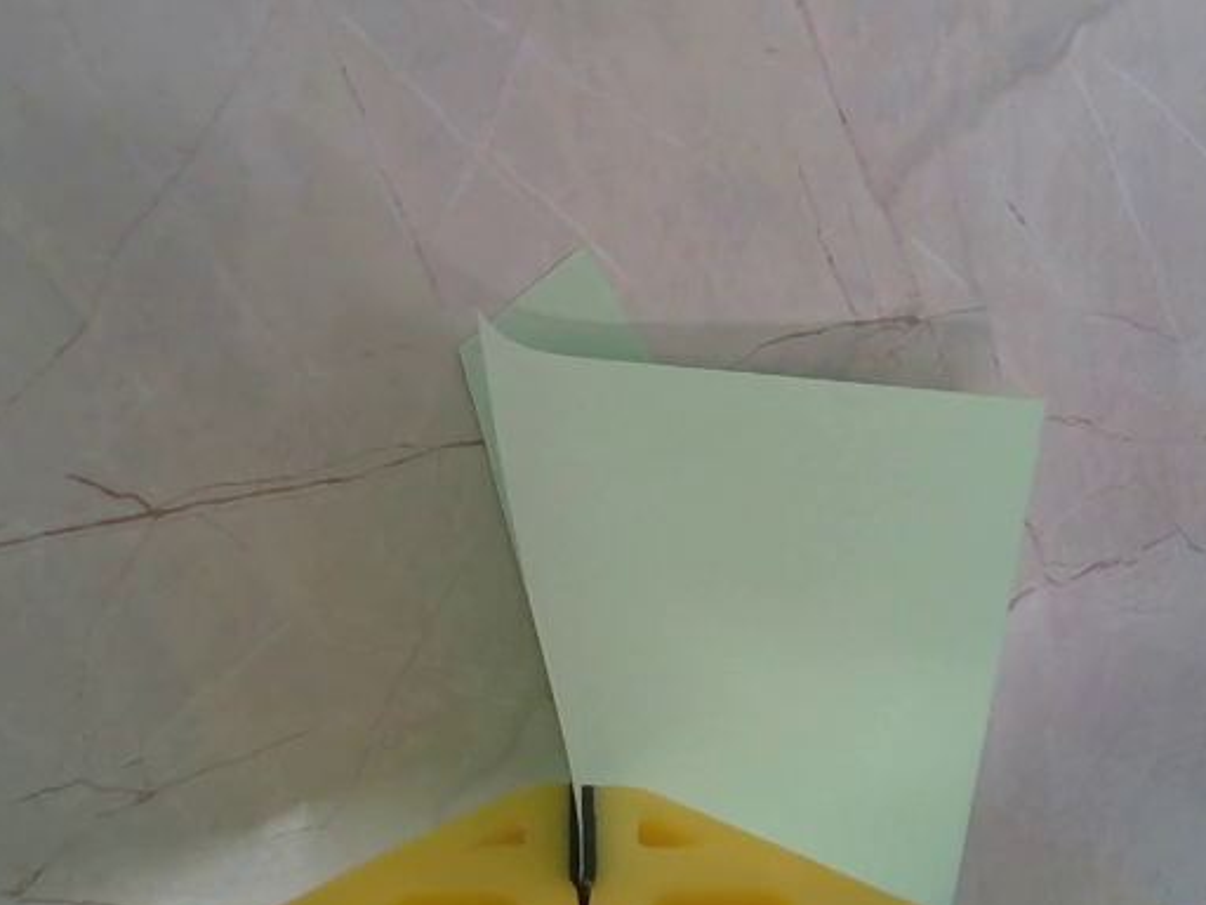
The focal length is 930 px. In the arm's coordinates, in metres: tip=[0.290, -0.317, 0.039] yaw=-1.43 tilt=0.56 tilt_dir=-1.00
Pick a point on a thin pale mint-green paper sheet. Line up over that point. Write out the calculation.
Thin pale mint-green paper sheet: pixel (766, 562)
Spot straight below the gripper: (500, 751)
Gap right in the picture ≈ 0.028 m
Gap up in the picture ≈ 0.023 m
Picture right, in the arm's axes = (cos(yaw), sin(yaw)) = (cos(-1.43), sin(-1.43)) = (0.140, -0.990)
Picture up, in the arm's axes = (-sin(yaw), cos(yaw)) = (0.990, 0.140)
Move = gap right · picture right + gap up · picture up = 0.028 · (0.140, -0.990) + 0.023 · (0.990, 0.140) = (0.027, -0.025) m
Goal = tip + move = (0.290, -0.317) + (0.027, -0.025) = (0.317, -0.342) m
Distance to move = √(0.027² + (-0.025)²) = 0.037 m
Lined up before moving (within 0.02 m)? 0.037 ≥ 0.02, so no
